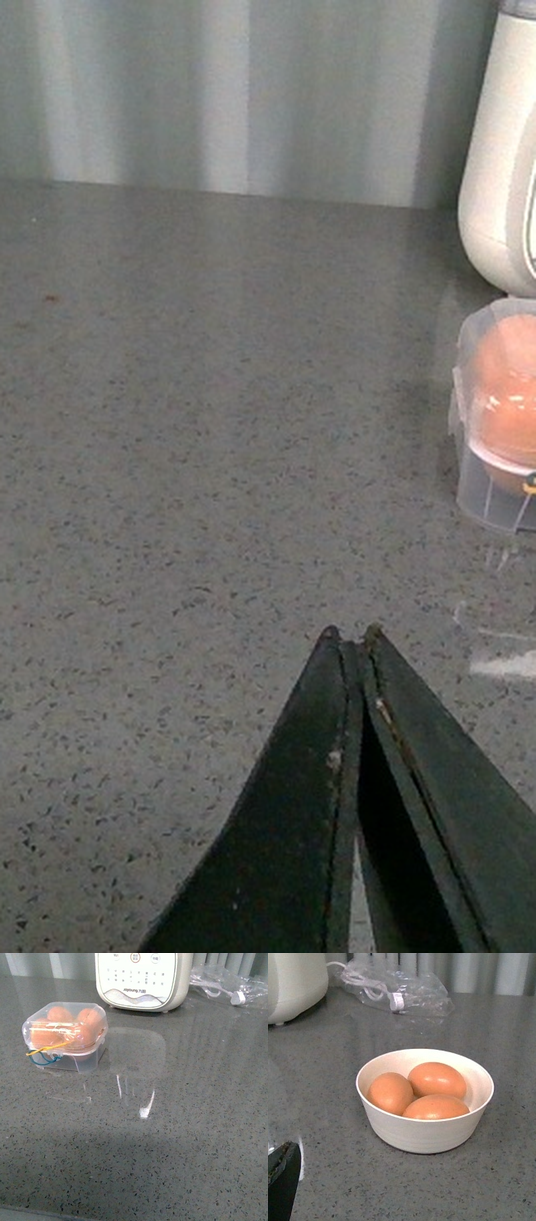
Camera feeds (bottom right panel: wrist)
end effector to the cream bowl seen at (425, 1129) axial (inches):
5
